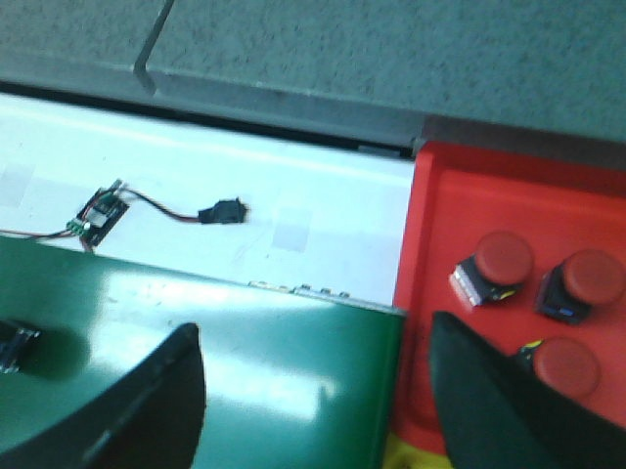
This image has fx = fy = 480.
If the robot picked up the small circuit board at (92, 224), which horizontal direction would it need to carry it to reach the red cap at (503, 256)?
Right
are your jaws right of the red tray at (472, 192)? Reply YES or NO.
NO
In the direction the gripper is pointing, would moving 6 inches leave the fingertips short of the red cap at (503, 256)? Reply YES or NO.
YES
